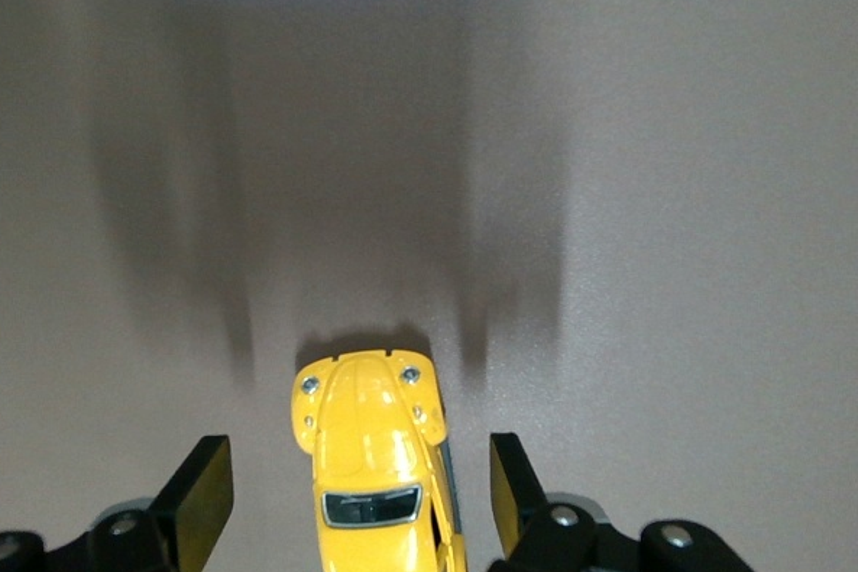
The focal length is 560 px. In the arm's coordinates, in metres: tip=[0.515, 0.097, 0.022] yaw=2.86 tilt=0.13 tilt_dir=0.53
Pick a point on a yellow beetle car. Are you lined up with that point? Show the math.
Yellow beetle car: pixel (375, 464)
Where the gripper would land: (361, 450)
Gap right in the picture ≈ 0.005 m
Gap up in the picture ≈ 0.003 m
Picture right, in the arm's axes = (cos(yaw), sin(yaw)) = (cos(2.86), sin(2.86)) = (-0.961, 0.278)
Picture up, in the arm's axes = (-sin(yaw), cos(yaw)) = (-0.278, -0.961)
Move = gap right × picture right + gap up × picture up = 0.005 × (-0.961, 0.278) + 0.003 × (-0.278, -0.961) = (-0.006, -0.001) m
Goal = tip + move = (0.515, 0.097) + (-0.006, -0.001) = (0.509, 0.096) m
Distance to move = √((-0.006)² + (-0.001)²) = 0.006 m
Lined up (within 0.02 m)? 0.006 < 0.02, so yes
